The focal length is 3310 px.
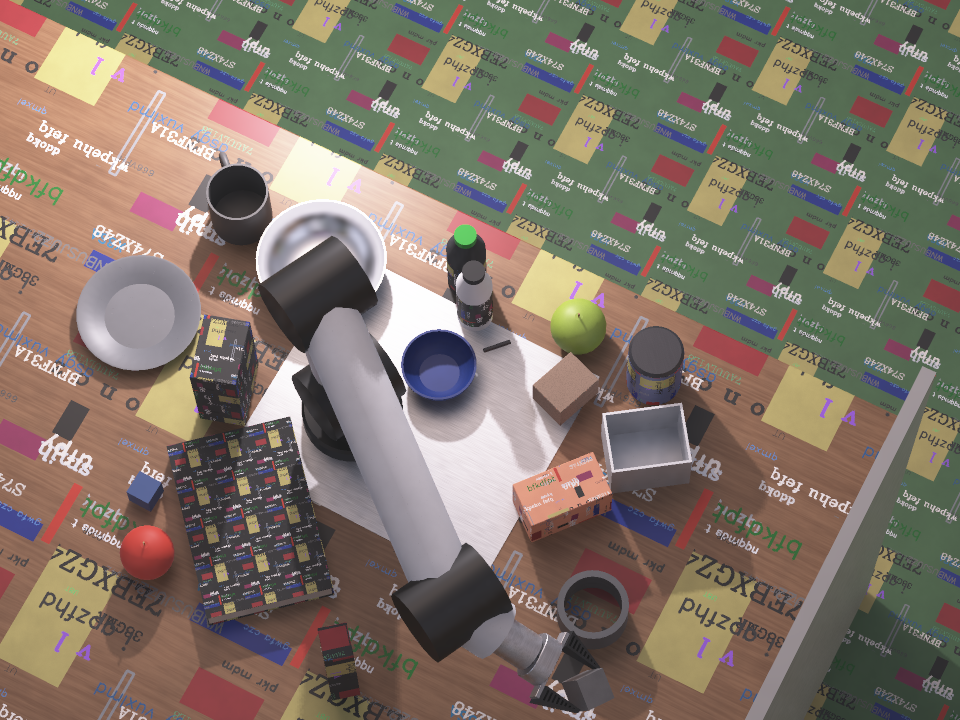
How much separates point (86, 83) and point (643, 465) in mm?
963

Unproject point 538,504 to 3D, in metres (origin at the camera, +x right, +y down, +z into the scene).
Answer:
(0.077, 0.190, 4.351)

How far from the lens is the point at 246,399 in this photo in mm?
4446

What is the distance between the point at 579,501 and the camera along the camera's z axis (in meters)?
4.35

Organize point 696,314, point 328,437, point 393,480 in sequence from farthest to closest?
point 696,314 > point 328,437 > point 393,480

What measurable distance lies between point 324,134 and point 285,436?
1150 millimetres

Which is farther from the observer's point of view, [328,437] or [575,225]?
[575,225]

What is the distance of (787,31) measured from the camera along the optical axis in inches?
218.02

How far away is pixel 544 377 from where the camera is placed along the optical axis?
174.70 inches

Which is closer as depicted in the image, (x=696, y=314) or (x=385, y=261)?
(x=385, y=261)

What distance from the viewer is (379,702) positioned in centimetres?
432.7

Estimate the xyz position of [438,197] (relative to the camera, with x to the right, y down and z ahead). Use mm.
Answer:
(-68, -266, 5434)

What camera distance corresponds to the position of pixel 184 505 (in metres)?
4.40

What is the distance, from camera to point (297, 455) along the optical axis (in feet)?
14.50

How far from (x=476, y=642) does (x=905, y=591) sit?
49.82 inches

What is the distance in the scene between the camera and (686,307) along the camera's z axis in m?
5.36

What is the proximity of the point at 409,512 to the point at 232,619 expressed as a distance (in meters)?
0.39
